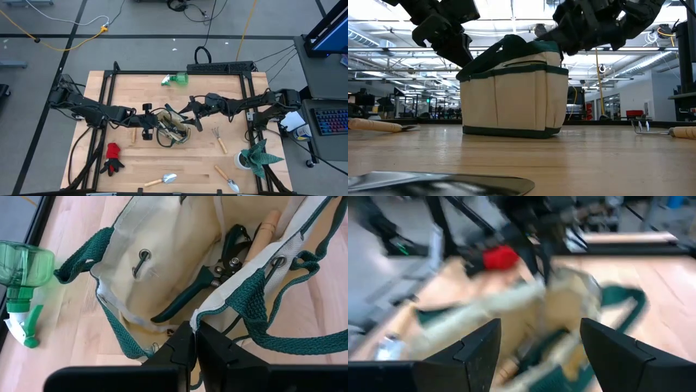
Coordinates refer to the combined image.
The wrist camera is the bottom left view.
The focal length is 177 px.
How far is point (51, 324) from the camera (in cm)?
30.0
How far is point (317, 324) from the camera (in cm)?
19.1
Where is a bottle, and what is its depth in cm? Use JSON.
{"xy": [22, 282], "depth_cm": 29.0}
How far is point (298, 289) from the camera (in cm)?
20.8
